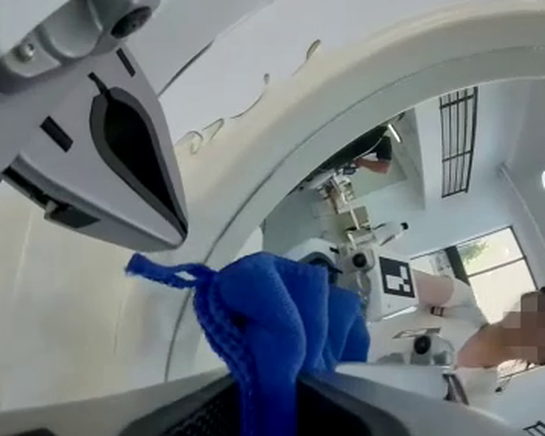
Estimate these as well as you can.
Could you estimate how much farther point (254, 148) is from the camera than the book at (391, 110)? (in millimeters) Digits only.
Not visible
Which is nearer to the camera, would you say: the cloth at (270, 354) or point (436, 155)?
cloth at (270, 354)
